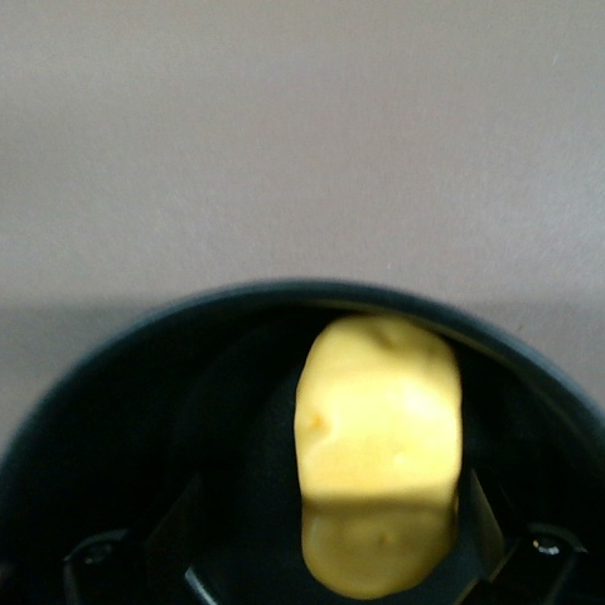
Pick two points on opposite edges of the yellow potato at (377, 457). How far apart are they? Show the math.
True size ≈ 4.9 cm
Opposite edges: (296, 457), (461, 457)
Size in the image = 461 - 296 = 165 px
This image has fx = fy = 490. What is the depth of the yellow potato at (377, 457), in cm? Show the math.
Depth = focal length × true size / size in the image = 490 × 4.9 / 165 = 14.6 cm
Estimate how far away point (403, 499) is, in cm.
14.3
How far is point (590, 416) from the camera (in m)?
0.143
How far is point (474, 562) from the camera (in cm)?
18.3
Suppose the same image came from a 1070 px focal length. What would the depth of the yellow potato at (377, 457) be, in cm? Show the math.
Depth = focal length × true size / size in the image = 1070 × 4.9 / 165 = 31.8 cm
